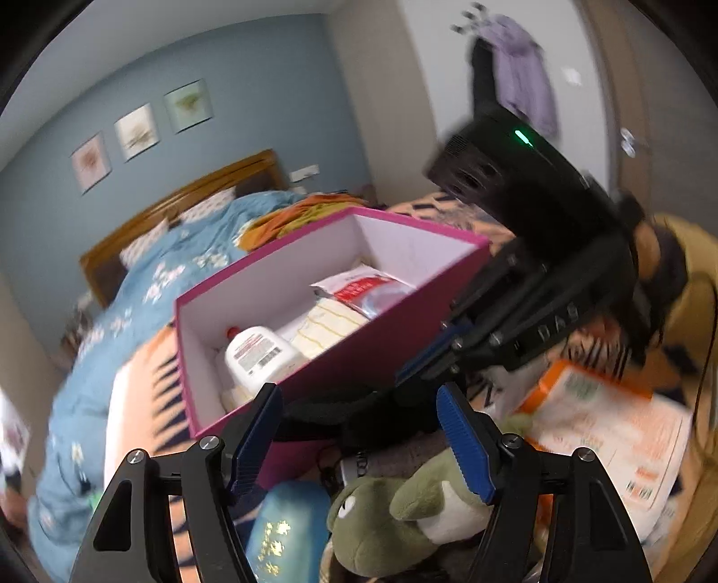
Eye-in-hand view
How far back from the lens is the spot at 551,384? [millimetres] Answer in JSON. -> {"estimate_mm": 154}
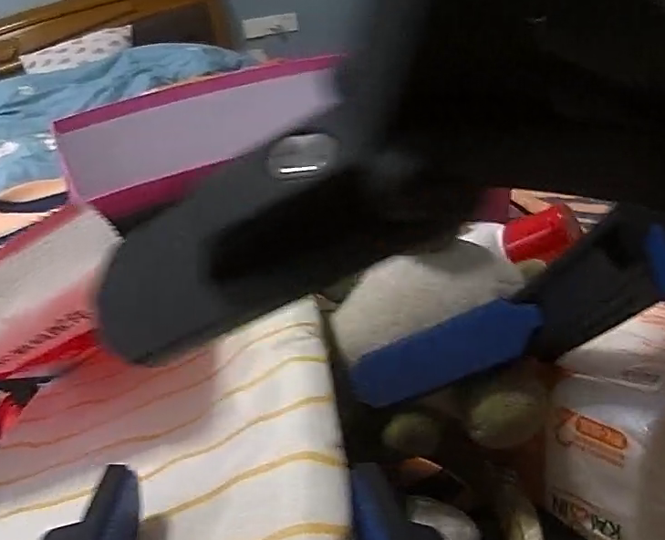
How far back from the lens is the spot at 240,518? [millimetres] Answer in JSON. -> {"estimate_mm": 103}
